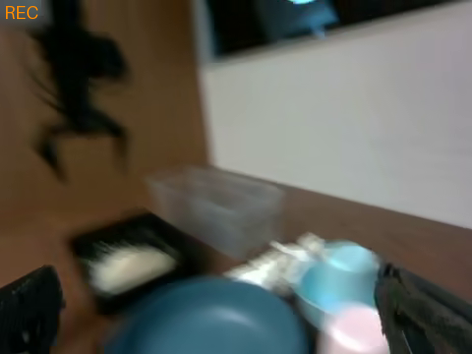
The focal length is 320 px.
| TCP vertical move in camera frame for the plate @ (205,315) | down |
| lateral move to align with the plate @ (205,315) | 1.0 cm to the left |
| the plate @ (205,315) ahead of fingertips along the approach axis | 22.5 cm |
